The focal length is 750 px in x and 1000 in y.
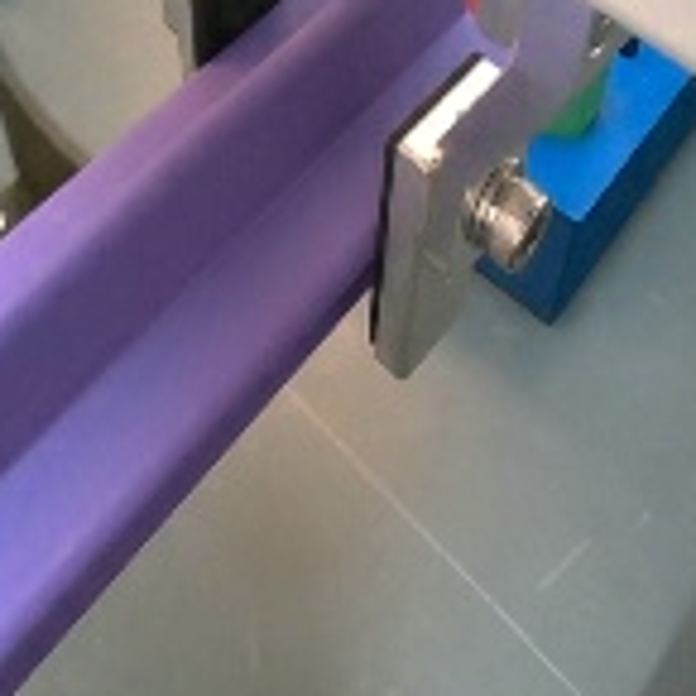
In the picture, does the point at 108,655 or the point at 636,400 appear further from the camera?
the point at 636,400

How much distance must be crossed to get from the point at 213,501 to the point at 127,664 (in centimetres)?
6.1

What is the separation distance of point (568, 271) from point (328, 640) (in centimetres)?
16.5

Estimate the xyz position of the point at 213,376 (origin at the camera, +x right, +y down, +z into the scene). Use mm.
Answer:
(-22, 4, 120)

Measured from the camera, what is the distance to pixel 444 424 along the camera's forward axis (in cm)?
33.2

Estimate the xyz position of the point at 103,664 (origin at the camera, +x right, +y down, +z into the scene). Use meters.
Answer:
(-0.091, 0.089, 0.270)

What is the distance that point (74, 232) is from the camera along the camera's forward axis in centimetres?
11.5

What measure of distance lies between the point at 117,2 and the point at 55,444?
435 mm

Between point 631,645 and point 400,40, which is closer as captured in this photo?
point 400,40

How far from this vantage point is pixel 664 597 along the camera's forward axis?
296 mm

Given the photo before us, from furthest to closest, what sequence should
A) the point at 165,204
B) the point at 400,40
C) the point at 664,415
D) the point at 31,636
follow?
the point at 664,415 > the point at 400,40 > the point at 165,204 > the point at 31,636

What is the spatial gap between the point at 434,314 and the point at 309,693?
168 mm

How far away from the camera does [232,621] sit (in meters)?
0.281

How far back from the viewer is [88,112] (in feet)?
1.419

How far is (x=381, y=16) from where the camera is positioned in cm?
15.0

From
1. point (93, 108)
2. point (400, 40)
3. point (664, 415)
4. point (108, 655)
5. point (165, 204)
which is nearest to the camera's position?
point (165, 204)

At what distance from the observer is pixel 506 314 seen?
36.6 cm

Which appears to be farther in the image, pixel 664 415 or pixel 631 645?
pixel 664 415

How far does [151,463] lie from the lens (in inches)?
4.43

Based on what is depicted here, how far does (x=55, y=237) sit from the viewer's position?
0.375ft

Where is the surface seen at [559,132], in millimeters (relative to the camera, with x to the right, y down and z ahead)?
(96, -74, 353)

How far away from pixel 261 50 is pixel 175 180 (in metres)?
0.029

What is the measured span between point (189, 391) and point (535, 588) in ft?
0.695
